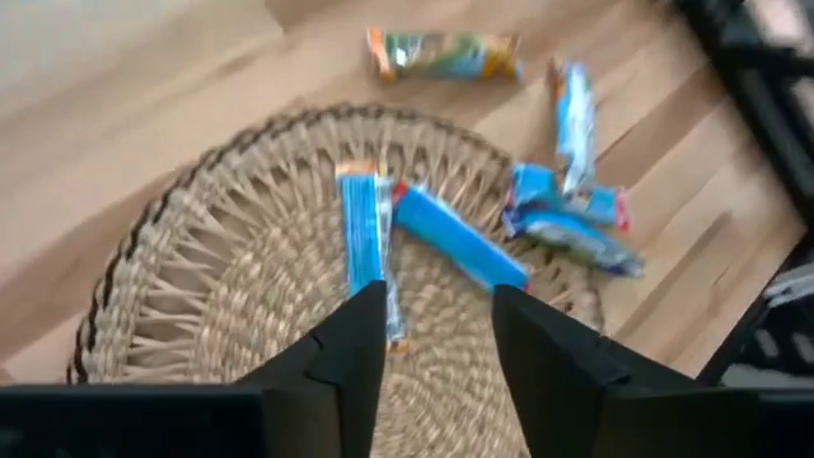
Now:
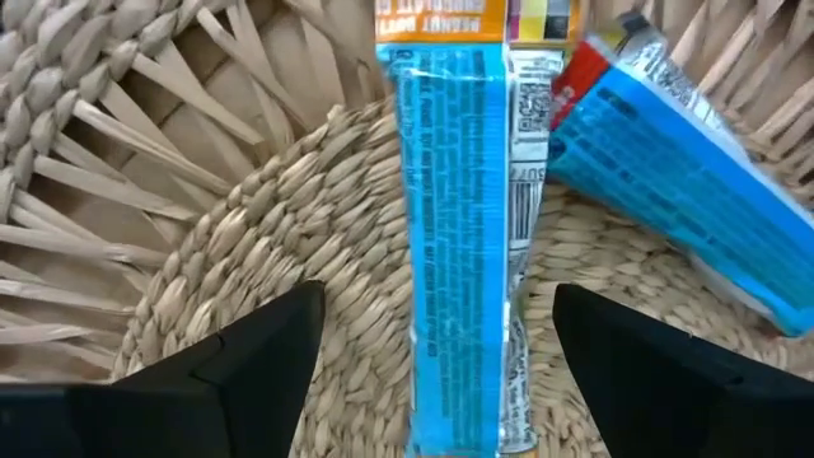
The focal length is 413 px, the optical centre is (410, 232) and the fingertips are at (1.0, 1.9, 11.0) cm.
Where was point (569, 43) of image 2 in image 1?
[396, 180]
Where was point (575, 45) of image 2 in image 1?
[399, 181]
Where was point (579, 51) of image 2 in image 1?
[400, 181]
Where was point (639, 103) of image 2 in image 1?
[421, 199]
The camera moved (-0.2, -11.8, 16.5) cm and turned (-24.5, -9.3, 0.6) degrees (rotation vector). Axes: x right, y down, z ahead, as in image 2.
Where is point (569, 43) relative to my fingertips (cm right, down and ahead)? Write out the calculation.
Match in image 1: (396, 180)
Lens distortion: small
Corrected for the turn = (396, 180) rotated by (24.5, 9.3, -0.6) degrees = (466, -25)
Disparity in x = 466 - 569 = -103 px
Pixels from centre = 466 - 410 = 56 px
Depth = (focal length * move right - pixels from centre * move ahead) / disparity = (413 * (-0.2) - 56 * 16.5) / (-103) = (-82.6 - 924) / (-103) = -1006.6 / (-103) = 9.8 cm
Right of the camera = (x - centre x) * depth / focal length = (569 - 410) * 9.8 / 413 = 3.8 cm
Down from the camera = (y - centre y) * depth / focal length = (43 - 232) * 9.8 / 413 = -4.5 cm
Offset = (right, down, depth) - fingertips = (3.8, -4.5, 9.8) - (1.0, 1.9, 11.0) = (2.8, -6.4, -1.2) cm
Would closing now pinch that exact spot? no
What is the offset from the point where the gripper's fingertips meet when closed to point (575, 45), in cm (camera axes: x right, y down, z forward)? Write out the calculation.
Match in image 1: (399, 181)
Lens distortion: small
Corrected for the turn = (399, 181) rotated by (24.5, 9.3, -0.6) degrees = (470, -24)
Disparity in x = 470 - 575 = -105 px
Pixels from centre = 470 - 410 = 60 px
Depth = (focal length * move right - pixels from centre * move ahead) / disparity = (413 * (-0.2) - 60 * 16.5) / (-105) = (-82.6 - 990) / (-105) = -1072.6 / (-105) = 10.2 cm
Right of the camera = (x - centre x) * depth / focal length = (575 - 410) * 10.2 / 413 = 4.1 cm
Down from the camera = (y - centre y) * depth / focal length = (45 - 232) * 10.2 / 413 = -4.6 cm
Offset = (right, down, depth) - fingertips = (4.1, -4.6, 10.2) - (1.0, 1.9, 11.0) = (3.1, -6.5, -0.8) cm
Would closing now pinch that exact spot? no
